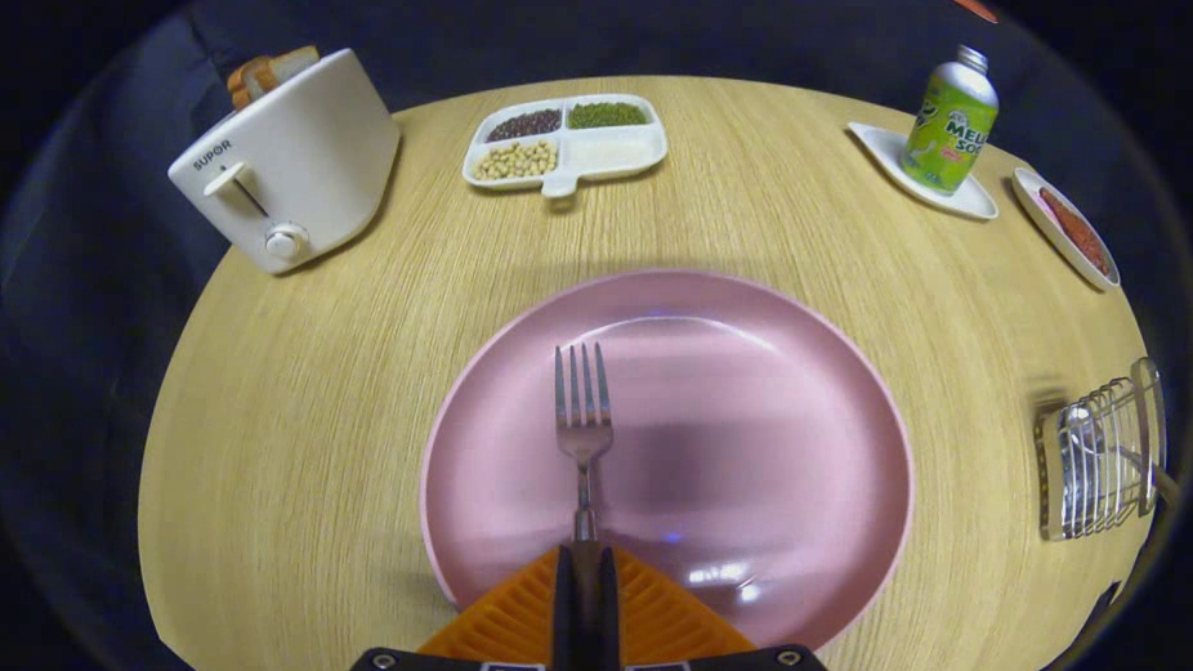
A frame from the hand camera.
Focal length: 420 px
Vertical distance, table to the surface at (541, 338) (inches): 0.8
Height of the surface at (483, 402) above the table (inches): 0.8
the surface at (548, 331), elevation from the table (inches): 0.8
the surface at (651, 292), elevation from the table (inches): 0.9
